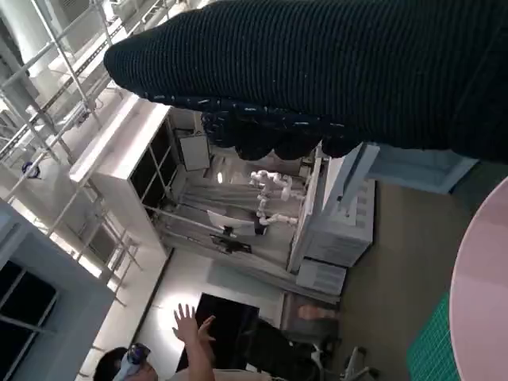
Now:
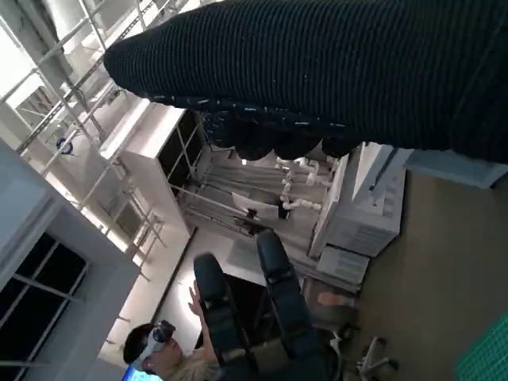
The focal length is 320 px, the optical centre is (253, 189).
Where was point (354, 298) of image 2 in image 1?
[334, 310]
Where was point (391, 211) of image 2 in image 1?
[364, 221]
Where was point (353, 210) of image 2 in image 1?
[327, 222]
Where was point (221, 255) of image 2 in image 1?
[199, 274]
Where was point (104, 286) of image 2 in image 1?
[76, 314]
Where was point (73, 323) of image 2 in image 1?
[42, 357]
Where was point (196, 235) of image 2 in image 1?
[173, 256]
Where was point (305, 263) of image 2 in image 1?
[285, 278]
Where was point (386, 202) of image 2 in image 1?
[358, 212]
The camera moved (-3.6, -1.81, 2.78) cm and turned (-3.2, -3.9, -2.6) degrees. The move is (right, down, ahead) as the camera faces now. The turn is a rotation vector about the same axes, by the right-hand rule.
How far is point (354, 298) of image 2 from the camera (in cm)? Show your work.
Match in image 1: (334, 310)
Lens distortion: small
With the camera's turn undone = (334, 310) rotated by (3.2, 3.9, 2.6) degrees = (351, 296)
Disparity in x = 351 − 354 = -3 px, too small to triangulate
Depth by eye ≈ 403.0 cm
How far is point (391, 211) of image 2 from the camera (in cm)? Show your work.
Match in image 1: (364, 221)
Lens distortion: small
With the camera's turn undone = (364, 221) rotated by (3.2, 3.9, 2.6) degrees = (387, 209)
Disparity in x = 387 − 391 = -4 px, too small to triangulate
Depth by eye ≈ 322.7 cm
